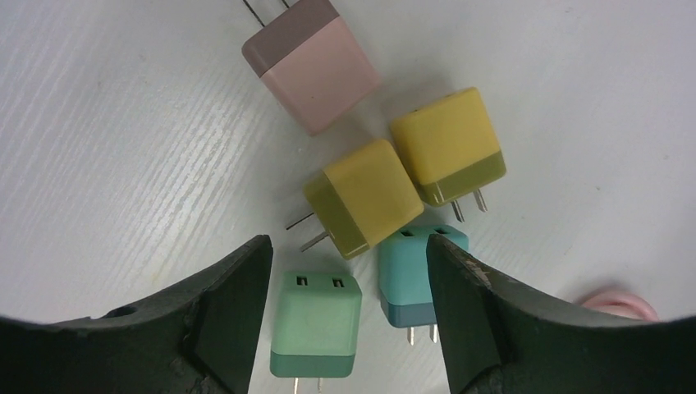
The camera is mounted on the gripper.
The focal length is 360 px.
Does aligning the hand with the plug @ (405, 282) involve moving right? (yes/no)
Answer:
Yes
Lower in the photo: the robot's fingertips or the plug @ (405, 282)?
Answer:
The plug @ (405, 282)
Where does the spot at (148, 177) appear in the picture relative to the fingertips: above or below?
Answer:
Above
